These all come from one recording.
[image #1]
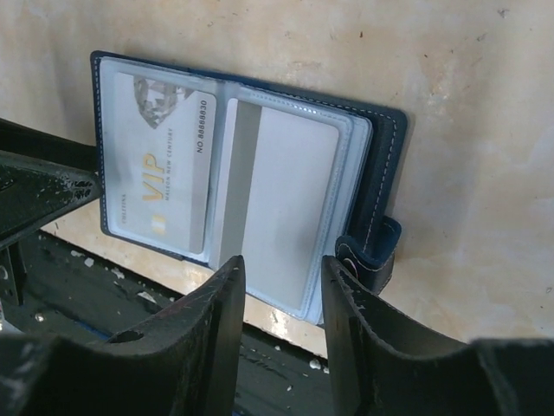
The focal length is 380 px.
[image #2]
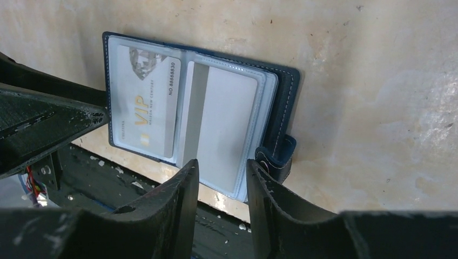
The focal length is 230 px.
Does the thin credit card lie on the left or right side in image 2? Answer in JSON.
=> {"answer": "left"}
